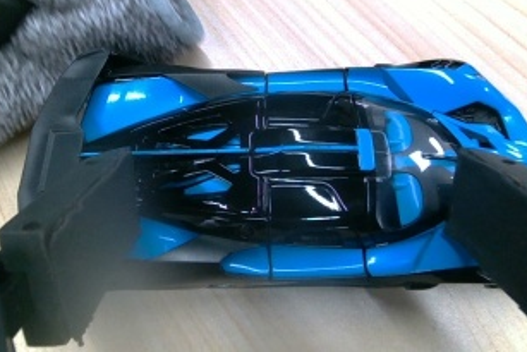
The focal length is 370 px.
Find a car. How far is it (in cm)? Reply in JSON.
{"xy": [296, 162], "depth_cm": 9.4}
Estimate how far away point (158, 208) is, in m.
0.098
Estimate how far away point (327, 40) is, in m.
0.151
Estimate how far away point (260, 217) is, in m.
0.094
